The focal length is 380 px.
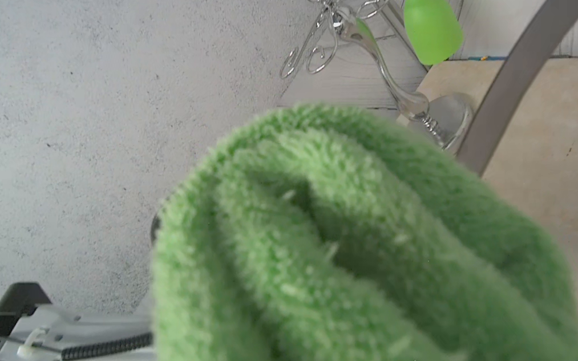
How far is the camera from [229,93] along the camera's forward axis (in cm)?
72.5

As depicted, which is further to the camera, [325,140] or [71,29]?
[71,29]

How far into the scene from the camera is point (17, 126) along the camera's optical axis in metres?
0.634

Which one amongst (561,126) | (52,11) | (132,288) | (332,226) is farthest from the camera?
(132,288)

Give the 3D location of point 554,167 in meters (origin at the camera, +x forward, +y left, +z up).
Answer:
(0.461, -0.356, 0.016)

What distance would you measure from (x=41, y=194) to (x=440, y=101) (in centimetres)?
67.8

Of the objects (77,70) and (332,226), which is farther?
(77,70)

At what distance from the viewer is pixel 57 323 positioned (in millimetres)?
332

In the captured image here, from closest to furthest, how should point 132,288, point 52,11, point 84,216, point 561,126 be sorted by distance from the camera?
point 561,126, point 52,11, point 84,216, point 132,288

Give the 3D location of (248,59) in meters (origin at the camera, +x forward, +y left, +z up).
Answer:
(0.722, 0.067, 0.205)

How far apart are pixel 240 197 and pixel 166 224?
0.013 m

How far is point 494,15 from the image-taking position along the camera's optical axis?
59.2cm

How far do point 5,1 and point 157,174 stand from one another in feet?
0.965

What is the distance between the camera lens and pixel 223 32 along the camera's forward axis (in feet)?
2.288

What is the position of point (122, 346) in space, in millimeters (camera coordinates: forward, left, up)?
(316, 121, -117)

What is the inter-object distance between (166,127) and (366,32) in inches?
14.53

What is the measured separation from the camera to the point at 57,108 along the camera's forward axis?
0.643m

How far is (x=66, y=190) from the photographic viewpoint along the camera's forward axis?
674mm

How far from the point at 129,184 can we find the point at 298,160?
68.9 centimetres

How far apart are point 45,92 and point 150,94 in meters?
0.137

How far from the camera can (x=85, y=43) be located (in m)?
0.635

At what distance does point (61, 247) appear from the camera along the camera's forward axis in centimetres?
69.2

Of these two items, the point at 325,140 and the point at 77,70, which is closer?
the point at 325,140
